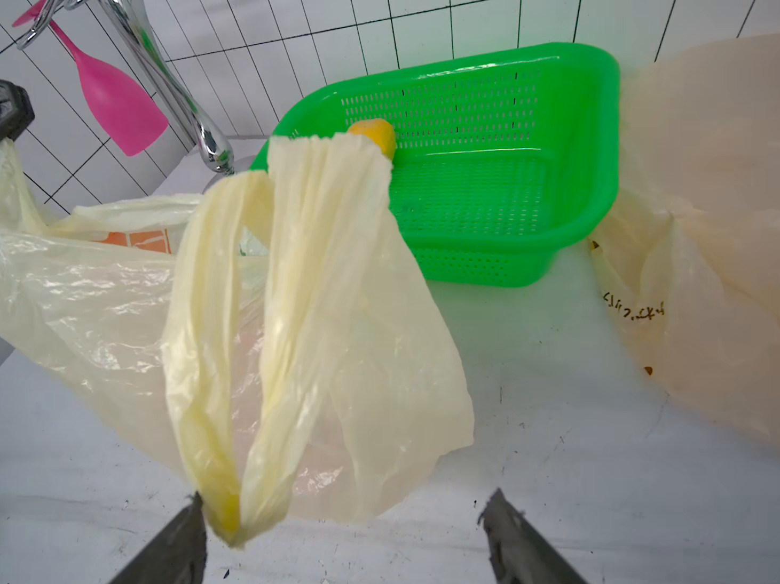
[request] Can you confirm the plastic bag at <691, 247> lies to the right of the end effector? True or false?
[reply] true
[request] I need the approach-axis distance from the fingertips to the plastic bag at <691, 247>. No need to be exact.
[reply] 0.18 m
